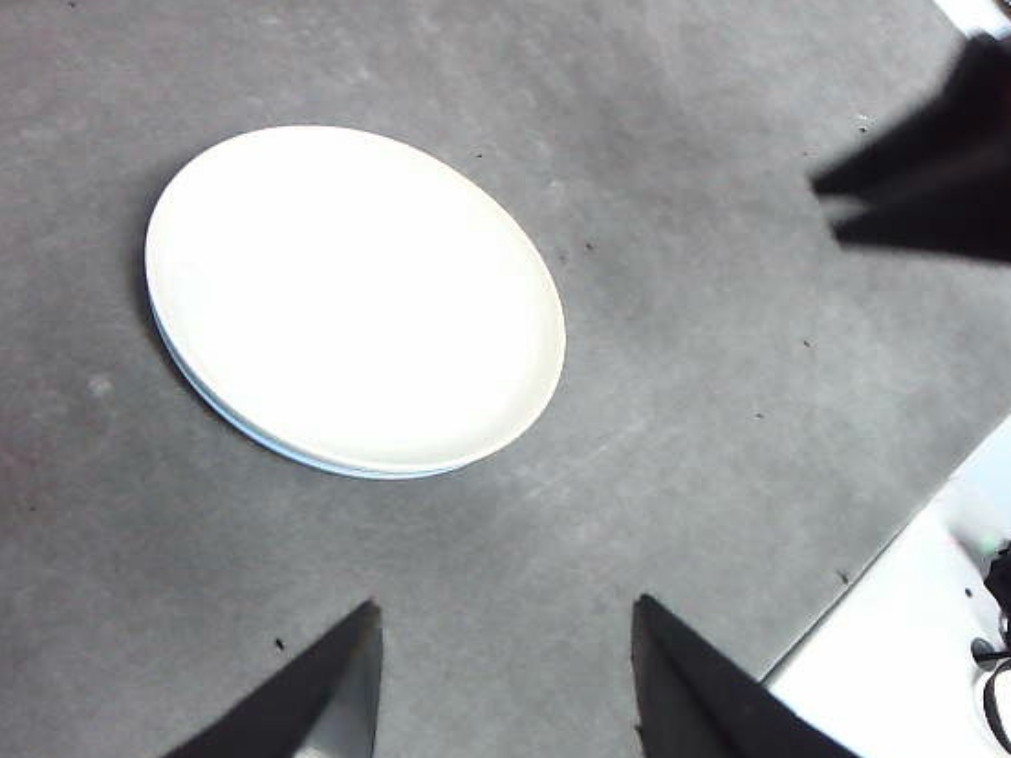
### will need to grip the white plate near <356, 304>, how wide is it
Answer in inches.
Close to 8.3 inches.

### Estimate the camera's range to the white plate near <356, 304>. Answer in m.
The white plate near <356, 304> sits about 0.425 metres away.

